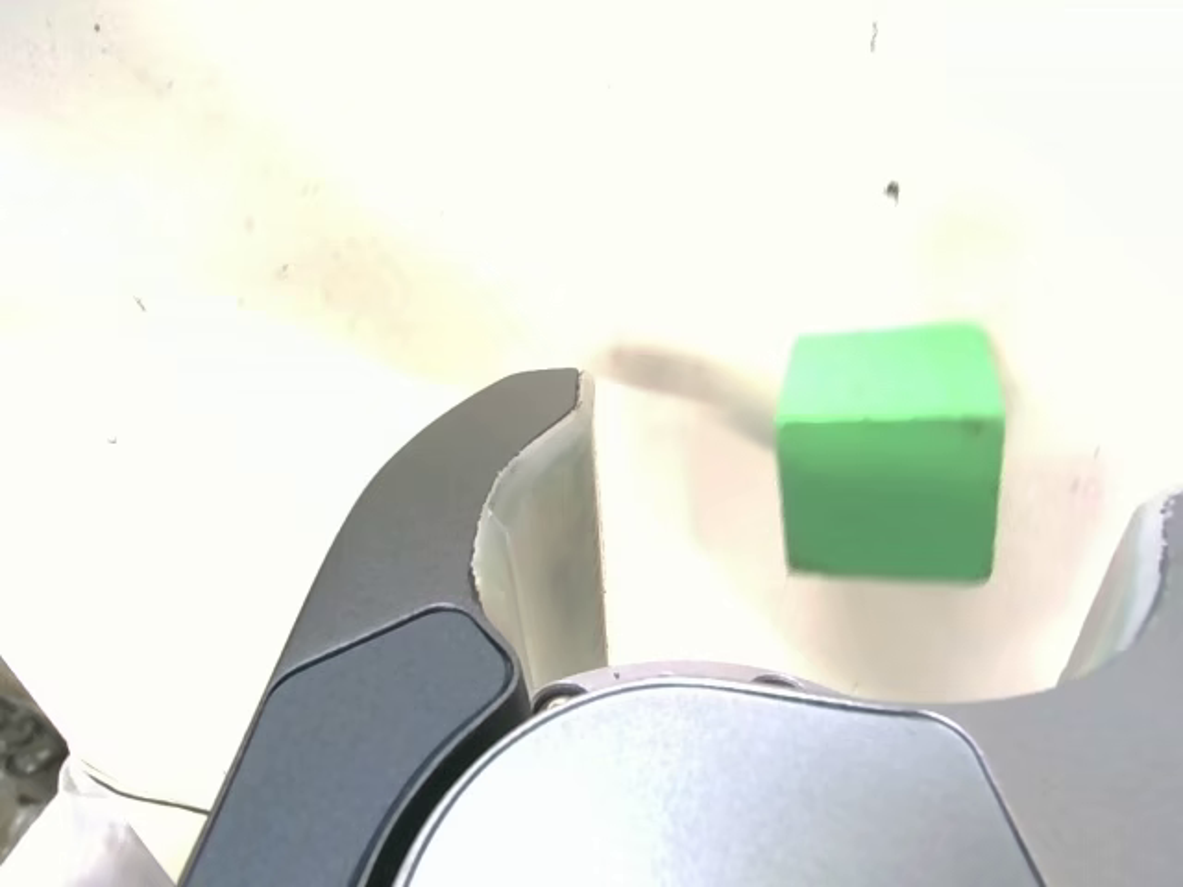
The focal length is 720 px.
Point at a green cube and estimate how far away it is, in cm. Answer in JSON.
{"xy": [891, 485], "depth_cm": 14.1}
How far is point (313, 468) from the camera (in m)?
0.255
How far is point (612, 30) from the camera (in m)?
0.148
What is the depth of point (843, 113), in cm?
14.3
